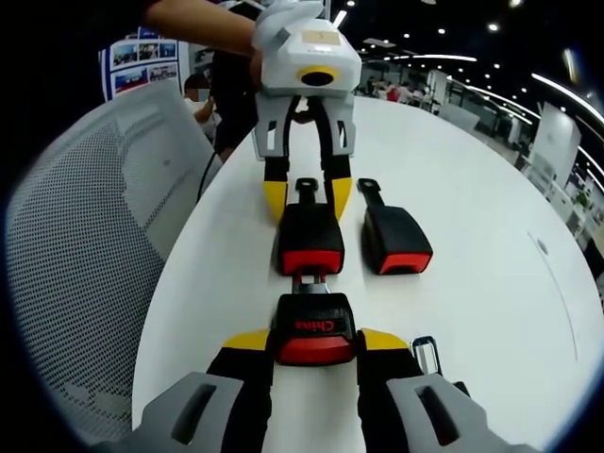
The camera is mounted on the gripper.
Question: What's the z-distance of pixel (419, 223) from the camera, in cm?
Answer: 21.8 centimeters

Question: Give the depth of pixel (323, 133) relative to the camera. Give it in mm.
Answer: 181 millimeters

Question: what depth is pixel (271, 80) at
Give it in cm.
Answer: 11.2 centimeters

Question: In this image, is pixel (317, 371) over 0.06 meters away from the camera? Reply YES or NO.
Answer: YES

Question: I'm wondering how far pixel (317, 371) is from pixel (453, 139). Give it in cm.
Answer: 88.9 centimeters

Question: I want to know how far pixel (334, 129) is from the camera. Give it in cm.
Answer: 17.2 centimeters

